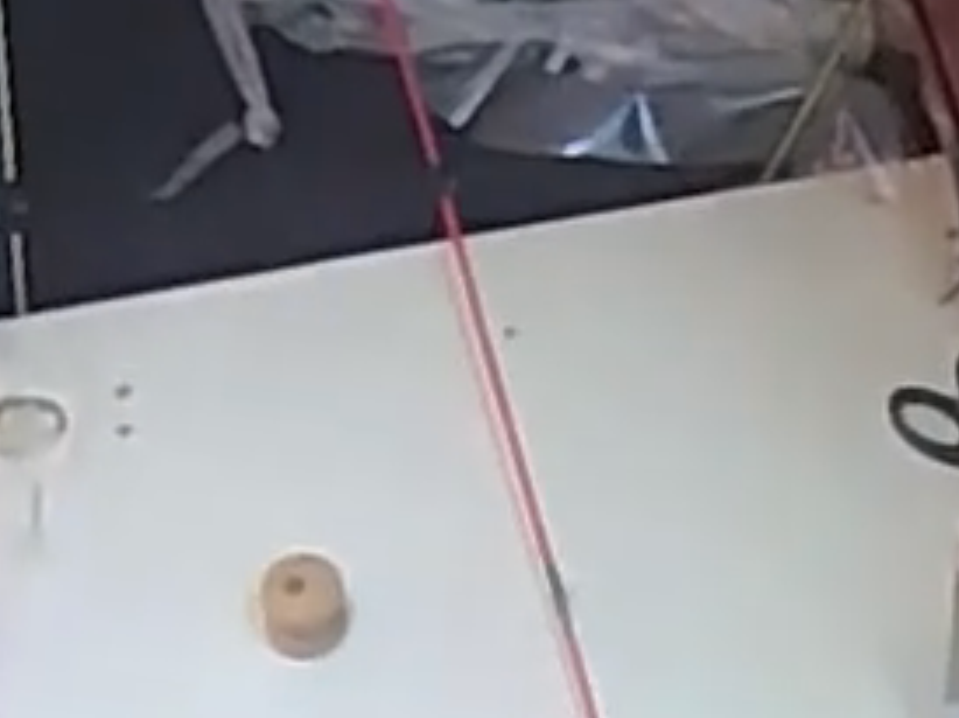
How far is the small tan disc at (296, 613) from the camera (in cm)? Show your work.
Opposite edges: (300, 550), (300, 662)
Physical size ≈ 4.4 cm
Size in pixels = 662 - 550 = 112 px
Focal length ≈ 2270 px
Distance = focal length × physical size / size in pixels = 2270 × 4.4 / 112 = 89.2 cm
